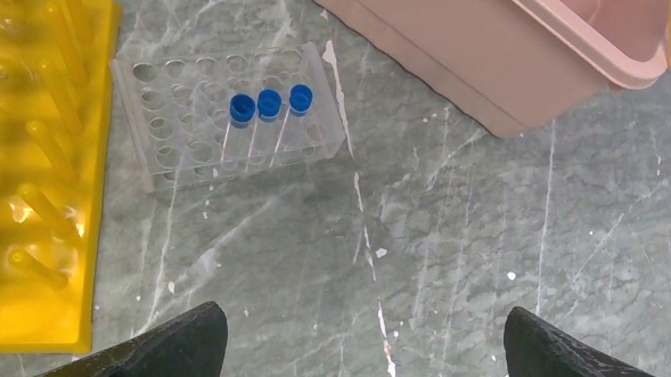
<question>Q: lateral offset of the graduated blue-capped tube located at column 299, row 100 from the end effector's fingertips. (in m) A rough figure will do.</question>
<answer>left by 0.04</answer>
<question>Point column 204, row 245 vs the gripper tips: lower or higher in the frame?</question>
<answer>higher</answer>
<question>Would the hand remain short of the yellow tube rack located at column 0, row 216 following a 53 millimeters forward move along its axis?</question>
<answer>yep</answer>
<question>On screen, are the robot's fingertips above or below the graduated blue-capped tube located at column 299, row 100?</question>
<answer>below</answer>
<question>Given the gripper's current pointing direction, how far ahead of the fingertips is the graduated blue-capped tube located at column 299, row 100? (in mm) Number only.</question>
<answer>162</answer>
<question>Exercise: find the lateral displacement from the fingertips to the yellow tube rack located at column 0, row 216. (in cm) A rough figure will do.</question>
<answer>left by 21</answer>
